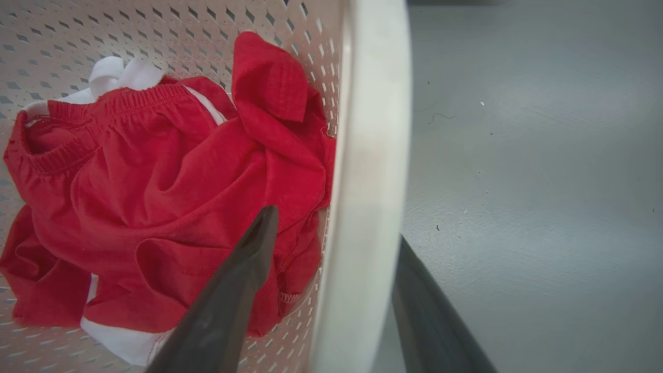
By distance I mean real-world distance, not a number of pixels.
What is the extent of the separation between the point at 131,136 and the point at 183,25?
0.250ft

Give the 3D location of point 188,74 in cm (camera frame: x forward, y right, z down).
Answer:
(18.9, -11.2, -10.3)

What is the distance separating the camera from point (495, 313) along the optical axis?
0.184m

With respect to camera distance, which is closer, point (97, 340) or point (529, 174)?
point (97, 340)

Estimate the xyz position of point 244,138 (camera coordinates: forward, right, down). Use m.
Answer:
(0.165, -0.058, -0.046)

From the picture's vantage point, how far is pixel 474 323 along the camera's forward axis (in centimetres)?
18.5

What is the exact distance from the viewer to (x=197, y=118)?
0.162 meters

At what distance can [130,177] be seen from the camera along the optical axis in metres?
0.148

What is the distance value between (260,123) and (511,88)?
7.92 inches

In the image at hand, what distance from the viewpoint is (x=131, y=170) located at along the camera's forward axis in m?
0.149

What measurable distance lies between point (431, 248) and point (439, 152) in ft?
0.253

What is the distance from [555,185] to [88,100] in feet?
1.244

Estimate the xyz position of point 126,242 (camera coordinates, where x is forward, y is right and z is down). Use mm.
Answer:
(149, -126, 21)

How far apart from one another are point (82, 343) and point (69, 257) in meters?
0.064

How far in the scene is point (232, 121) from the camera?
168 mm

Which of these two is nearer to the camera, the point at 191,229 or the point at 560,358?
the point at 191,229

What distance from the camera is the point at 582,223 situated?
18.3cm

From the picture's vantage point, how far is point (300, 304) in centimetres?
17.2

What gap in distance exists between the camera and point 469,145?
202 mm

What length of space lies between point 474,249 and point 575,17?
22.0 centimetres
